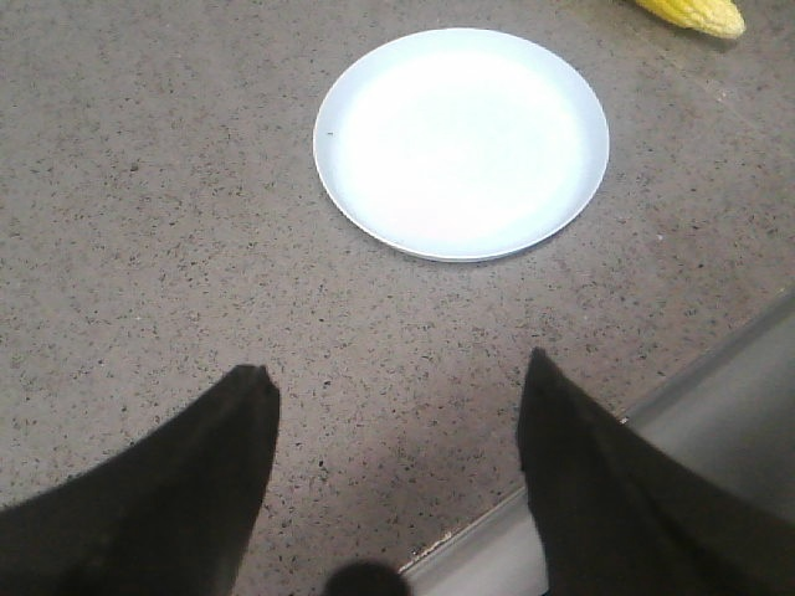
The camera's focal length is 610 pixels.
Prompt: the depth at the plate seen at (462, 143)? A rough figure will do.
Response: I'd say 40 centimetres.

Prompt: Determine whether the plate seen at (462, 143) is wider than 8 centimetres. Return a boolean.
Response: True

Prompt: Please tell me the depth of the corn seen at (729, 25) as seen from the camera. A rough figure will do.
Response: About 41 centimetres.

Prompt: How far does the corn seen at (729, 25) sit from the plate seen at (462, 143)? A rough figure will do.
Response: 20 centimetres or so.

